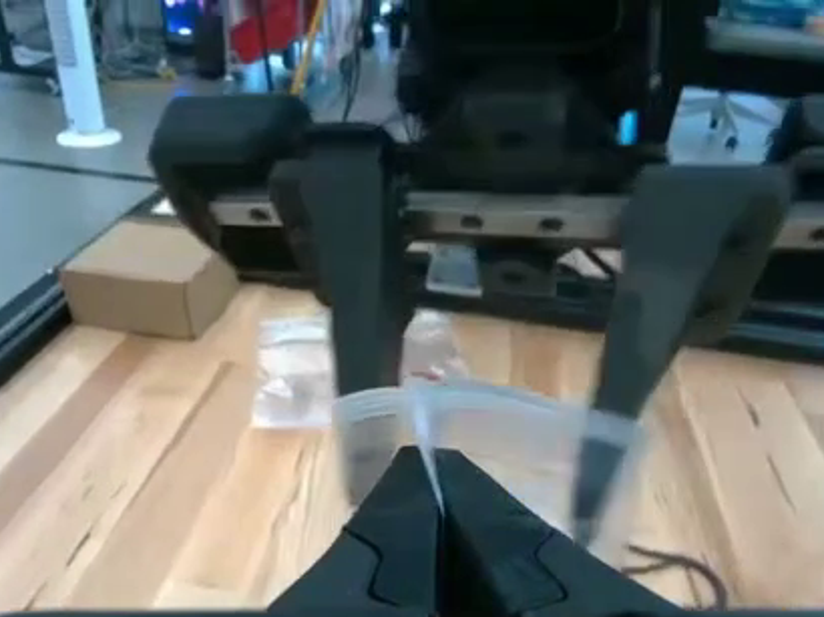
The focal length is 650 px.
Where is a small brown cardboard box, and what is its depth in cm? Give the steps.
Position in the image: (147, 282)
Edge pixels: (63, 270), (235, 288)
Size in the image = sqrt((235 - 63)**2 + (288 - 270)**2) = 173 px
Real size ~ 13.8 cm
Depth = focal length * real size / size in the image = 650 * 13.8 / 173 = 51.8 cm
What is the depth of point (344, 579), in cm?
6.3
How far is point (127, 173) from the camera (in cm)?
296.2
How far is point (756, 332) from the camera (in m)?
0.556
